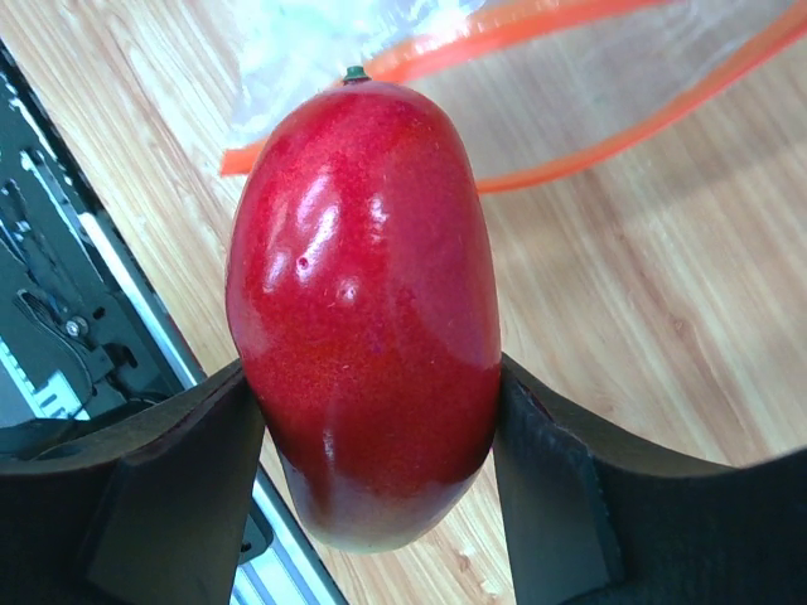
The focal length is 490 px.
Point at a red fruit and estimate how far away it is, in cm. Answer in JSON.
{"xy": [362, 314], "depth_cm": 9.4}
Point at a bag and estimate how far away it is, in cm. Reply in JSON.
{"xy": [550, 87], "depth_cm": 25.0}
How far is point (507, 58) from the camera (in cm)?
25.2
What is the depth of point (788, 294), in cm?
23.9
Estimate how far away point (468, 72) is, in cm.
25.7
